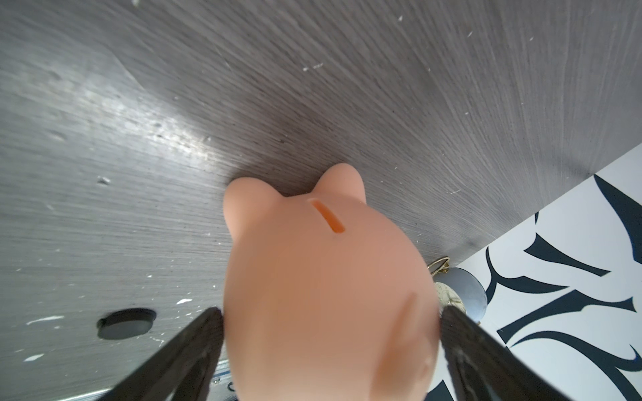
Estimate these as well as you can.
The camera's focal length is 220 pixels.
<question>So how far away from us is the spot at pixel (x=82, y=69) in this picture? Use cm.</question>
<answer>7.1 cm, roughly.</answer>
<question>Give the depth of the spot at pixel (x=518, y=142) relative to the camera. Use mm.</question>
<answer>It's roughly 212 mm from the lens.</answer>
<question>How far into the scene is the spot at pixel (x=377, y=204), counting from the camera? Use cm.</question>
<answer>Approximately 19.3 cm.</answer>
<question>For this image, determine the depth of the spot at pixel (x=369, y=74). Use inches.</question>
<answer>Approximately 4.2 in.</answer>
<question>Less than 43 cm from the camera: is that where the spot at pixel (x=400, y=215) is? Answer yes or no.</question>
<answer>Yes.</answer>
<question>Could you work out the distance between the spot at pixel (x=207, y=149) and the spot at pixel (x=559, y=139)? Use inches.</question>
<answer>I get 13.4 in.</answer>
